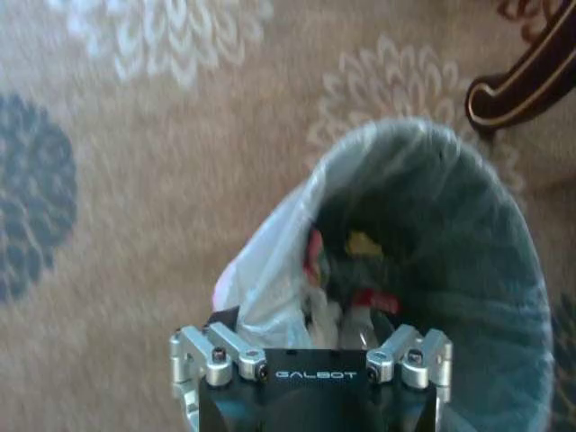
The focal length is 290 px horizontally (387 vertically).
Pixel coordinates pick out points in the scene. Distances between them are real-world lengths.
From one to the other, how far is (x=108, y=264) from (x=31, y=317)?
0.136 metres

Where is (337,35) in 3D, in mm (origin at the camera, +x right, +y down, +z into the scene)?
(94, -285, 610)

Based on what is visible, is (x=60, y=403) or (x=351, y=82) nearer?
(x=60, y=403)

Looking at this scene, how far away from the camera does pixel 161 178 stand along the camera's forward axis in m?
0.543

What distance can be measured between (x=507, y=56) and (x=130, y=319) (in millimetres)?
858

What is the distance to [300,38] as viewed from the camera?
615 millimetres

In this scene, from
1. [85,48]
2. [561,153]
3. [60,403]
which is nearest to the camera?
[60,403]

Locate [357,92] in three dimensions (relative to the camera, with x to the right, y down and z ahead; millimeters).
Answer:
(134, -195, 605)

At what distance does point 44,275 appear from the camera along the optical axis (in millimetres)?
501

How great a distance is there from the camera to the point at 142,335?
0.493m

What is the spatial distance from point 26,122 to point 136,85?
0.198m

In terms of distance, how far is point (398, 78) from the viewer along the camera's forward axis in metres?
0.607

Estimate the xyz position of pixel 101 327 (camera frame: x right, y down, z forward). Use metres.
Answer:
(-0.325, 0.139, 0.490)

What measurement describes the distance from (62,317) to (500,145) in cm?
84.8

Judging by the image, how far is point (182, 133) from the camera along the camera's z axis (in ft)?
1.849

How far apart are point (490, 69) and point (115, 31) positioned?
0.778 meters

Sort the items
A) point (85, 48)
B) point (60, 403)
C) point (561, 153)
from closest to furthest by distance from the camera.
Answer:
1. point (60, 403)
2. point (85, 48)
3. point (561, 153)

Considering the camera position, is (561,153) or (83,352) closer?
(83,352)

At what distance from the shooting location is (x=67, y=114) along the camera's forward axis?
0.533 metres

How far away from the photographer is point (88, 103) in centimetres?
53.9

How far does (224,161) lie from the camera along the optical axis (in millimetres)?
570

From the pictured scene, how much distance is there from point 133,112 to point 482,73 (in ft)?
2.355
